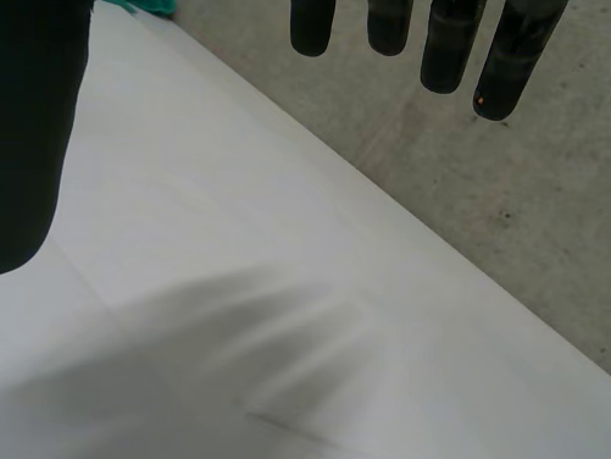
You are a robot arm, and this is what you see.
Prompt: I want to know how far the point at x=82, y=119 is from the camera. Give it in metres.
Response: 0.323 m

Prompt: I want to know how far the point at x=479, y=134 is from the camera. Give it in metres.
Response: 0.637 m

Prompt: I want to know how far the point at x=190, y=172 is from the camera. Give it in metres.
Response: 0.352 m

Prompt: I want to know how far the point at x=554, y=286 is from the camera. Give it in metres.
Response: 0.608 m

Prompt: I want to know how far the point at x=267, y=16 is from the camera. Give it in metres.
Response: 0.780 m

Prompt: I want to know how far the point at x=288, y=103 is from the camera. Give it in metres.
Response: 0.772 m

